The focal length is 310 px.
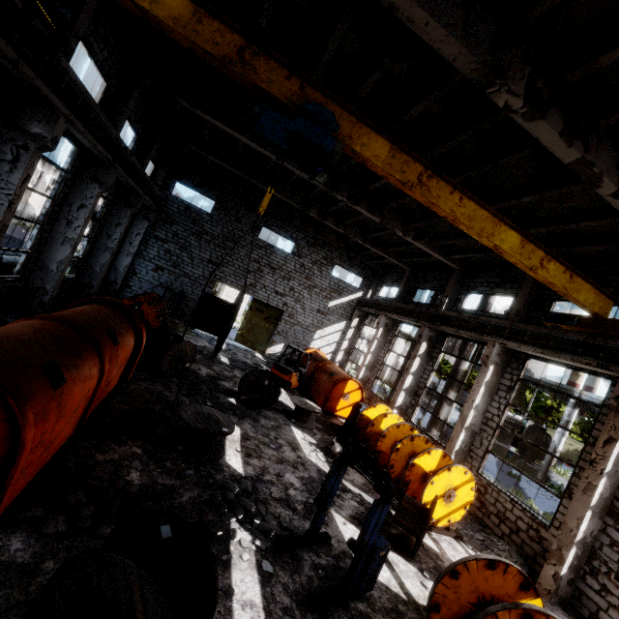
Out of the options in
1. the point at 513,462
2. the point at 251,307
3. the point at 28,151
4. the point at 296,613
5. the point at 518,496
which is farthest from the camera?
the point at 513,462

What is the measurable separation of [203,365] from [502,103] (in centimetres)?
1459

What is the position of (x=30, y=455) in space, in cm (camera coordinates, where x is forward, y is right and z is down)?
(445, -401, 209)

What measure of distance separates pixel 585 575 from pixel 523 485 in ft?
53.5

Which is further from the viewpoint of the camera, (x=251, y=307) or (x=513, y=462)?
(x=513, y=462)

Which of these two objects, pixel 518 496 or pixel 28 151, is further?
pixel 518 496

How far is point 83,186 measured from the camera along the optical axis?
11.7 meters

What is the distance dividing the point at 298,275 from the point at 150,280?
410 inches

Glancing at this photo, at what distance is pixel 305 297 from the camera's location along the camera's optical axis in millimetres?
24391

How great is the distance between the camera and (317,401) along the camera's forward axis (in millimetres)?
17047

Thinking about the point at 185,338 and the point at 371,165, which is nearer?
the point at 371,165

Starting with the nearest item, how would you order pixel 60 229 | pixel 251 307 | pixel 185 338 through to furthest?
pixel 60 229 → pixel 185 338 → pixel 251 307

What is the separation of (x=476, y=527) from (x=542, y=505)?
1246 cm

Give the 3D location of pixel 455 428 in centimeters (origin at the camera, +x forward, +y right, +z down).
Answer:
(1302, 613, 503)

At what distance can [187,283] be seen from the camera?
21797 mm

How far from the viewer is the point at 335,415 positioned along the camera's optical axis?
16547 mm

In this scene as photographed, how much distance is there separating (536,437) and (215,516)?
3791cm

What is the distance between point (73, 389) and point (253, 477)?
4.78 m

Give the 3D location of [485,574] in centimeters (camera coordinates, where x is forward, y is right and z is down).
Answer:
(529, 300, 452)

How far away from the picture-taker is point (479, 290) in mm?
15930

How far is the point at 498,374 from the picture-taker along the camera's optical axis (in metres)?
12.9

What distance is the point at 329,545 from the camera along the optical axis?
6793 millimetres

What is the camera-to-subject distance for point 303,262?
78.8 ft
